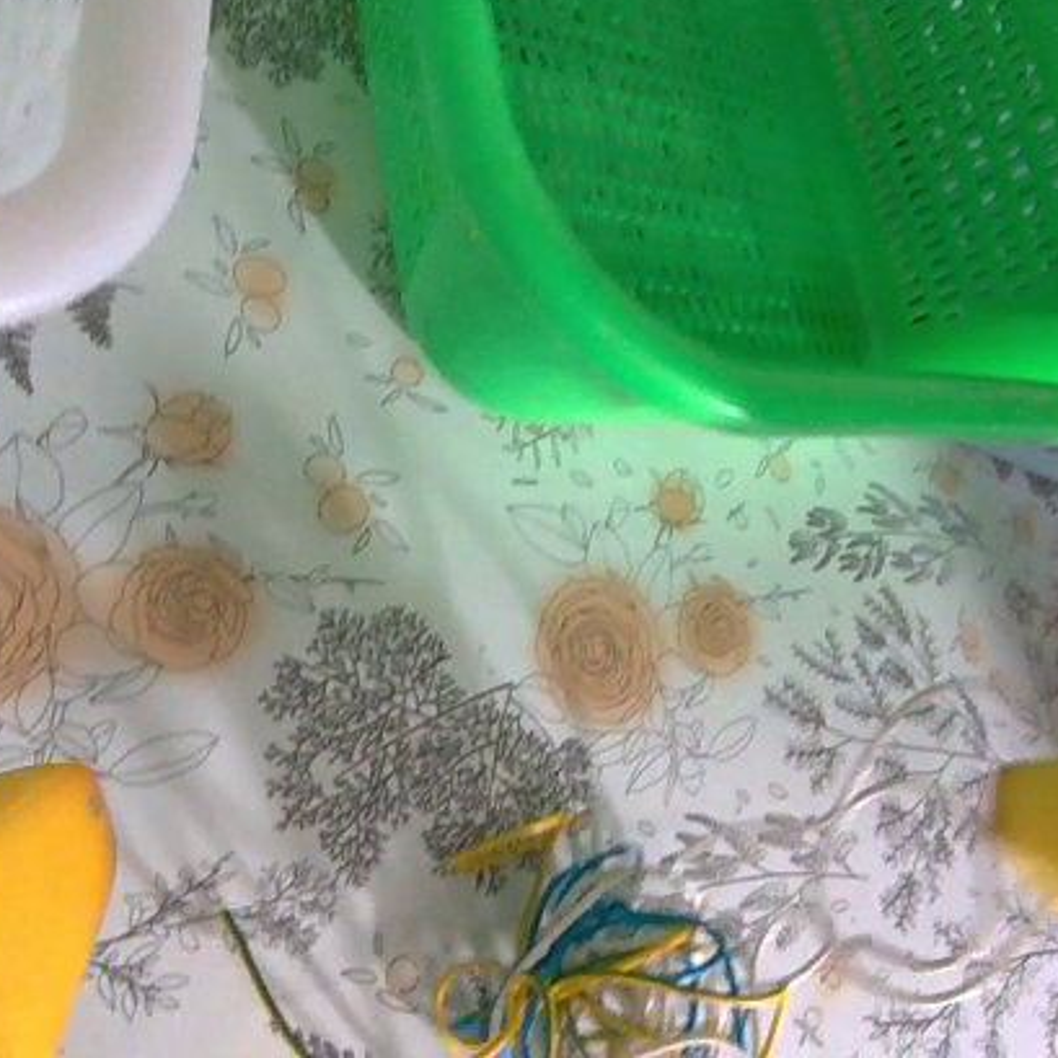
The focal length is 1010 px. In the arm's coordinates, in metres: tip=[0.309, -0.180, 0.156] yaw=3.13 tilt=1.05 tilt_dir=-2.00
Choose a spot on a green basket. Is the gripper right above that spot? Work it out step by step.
Green basket: pixel (787, 128)
Where the gripper would land: (199, 879)
Error right in the image ≈ 0.174 m
Error up in the image ≈ 0.271 m
Image right, in the arm's axes = (cos(yaw), sin(yaw)) = (cos(3.13), sin(3.13)) = (-1.000, 0.012)
Image up, in the arm's axes = (-sin(yaw), cos(yaw)) = (-0.012, -1.000)
Move = error right × image right + error up × image up = 0.174 × (-1.000, 0.012) + 0.271 × (-0.012, -1.000) = (-0.177, -0.269) m
Goal = tip + move = (0.309, -0.180) + (-0.177, -0.269) = (0.132, -0.449) m
Distance to move = √((-0.177)² + (-0.269)²) = 0.322 m
Lined up (within 0.02 m)? 0.322 ≥ 0.02, so no
